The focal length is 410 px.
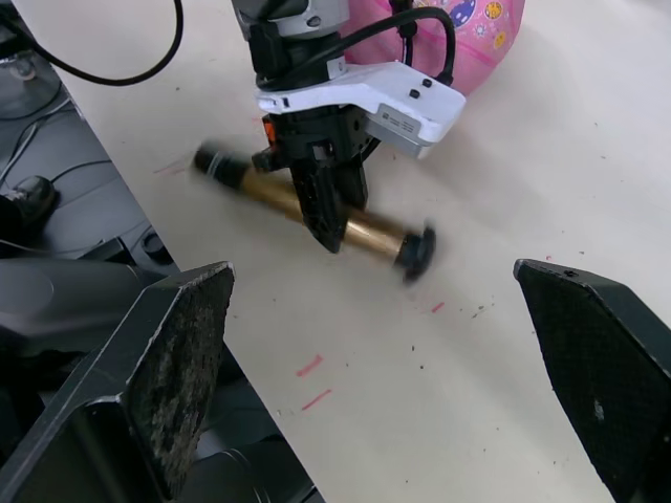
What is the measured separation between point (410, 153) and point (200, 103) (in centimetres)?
23.5

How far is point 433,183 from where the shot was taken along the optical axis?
338mm

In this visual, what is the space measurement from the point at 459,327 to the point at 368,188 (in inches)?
5.10

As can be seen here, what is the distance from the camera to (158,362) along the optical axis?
6.3 cm

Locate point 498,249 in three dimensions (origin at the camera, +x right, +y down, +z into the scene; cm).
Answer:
(12.3, 0.3, 31.1)

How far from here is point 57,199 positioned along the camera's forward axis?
1.120 m

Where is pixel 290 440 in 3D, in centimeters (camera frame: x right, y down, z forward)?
(-2.8, 12.0, 25.2)

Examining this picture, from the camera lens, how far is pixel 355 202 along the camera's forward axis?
0.963ft

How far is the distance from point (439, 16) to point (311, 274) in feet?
0.609

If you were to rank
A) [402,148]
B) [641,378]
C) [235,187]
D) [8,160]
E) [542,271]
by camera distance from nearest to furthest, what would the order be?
[641,378]
[542,271]
[402,148]
[235,187]
[8,160]

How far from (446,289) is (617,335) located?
23.3 centimetres

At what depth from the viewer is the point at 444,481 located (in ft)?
0.795

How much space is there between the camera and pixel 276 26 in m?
0.213

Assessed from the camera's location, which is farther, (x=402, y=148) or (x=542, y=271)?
(x=402, y=148)

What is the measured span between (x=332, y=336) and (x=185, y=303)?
21.6 centimetres

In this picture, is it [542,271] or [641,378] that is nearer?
[641,378]

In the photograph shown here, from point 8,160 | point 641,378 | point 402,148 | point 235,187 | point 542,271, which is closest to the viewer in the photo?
point 641,378

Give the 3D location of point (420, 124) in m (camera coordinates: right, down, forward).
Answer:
(0.043, -0.062, 0.209)

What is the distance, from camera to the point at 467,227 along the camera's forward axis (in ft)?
1.049

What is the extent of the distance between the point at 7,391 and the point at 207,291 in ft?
0.957

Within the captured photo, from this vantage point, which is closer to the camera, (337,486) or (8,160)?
(337,486)

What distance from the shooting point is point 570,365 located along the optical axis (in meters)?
0.080

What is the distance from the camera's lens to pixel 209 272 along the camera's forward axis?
0.283ft
